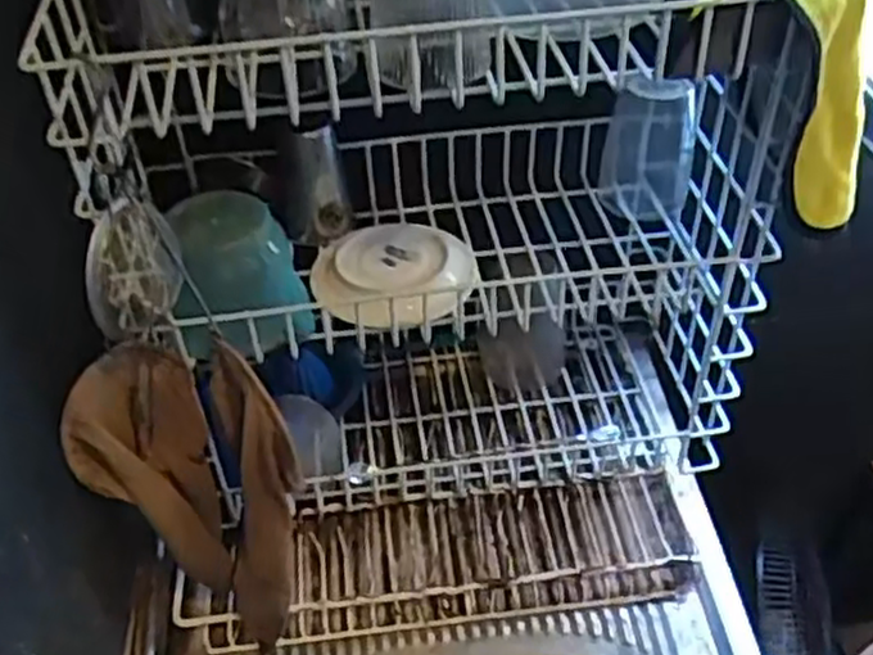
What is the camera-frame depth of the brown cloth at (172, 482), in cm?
68.9
